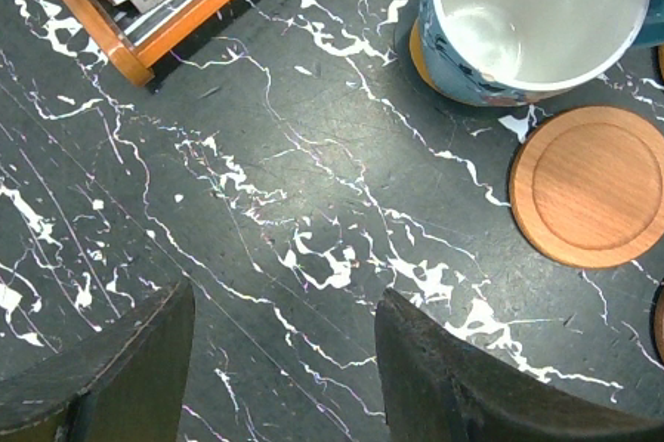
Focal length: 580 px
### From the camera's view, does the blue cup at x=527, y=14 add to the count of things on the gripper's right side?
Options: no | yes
yes

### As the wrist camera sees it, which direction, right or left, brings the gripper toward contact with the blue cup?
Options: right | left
right

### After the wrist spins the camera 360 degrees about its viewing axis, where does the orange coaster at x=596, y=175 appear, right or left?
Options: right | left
right

